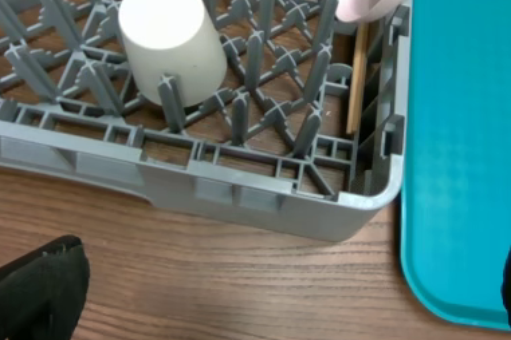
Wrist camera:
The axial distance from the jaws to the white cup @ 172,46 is 20.0 cm.
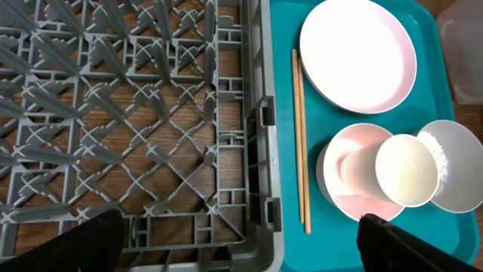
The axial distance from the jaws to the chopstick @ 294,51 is 30.3 cm.
